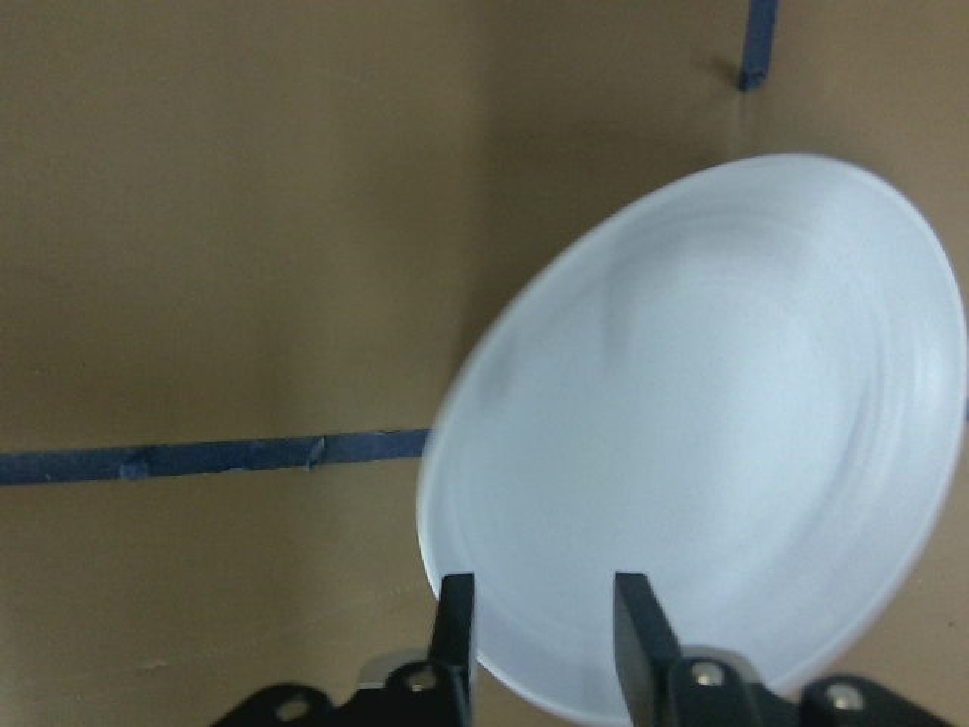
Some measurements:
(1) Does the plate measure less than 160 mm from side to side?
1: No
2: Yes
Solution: 1: No
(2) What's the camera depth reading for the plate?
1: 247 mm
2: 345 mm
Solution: 1: 247 mm
